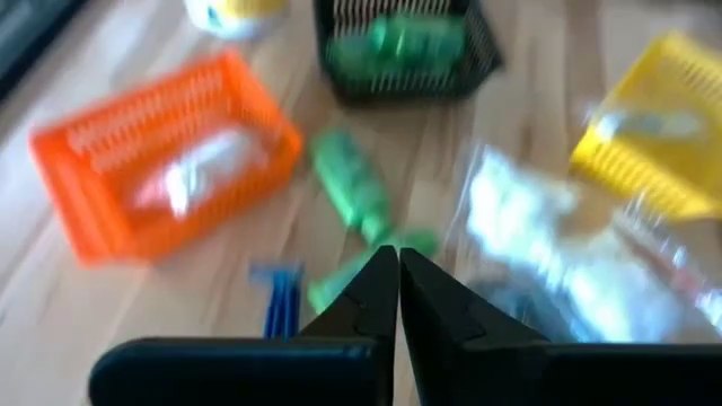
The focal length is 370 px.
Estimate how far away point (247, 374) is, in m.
0.04
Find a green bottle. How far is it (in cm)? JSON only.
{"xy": [350, 179], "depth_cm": 27.9}
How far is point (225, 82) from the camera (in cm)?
29.8
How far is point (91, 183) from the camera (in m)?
0.27
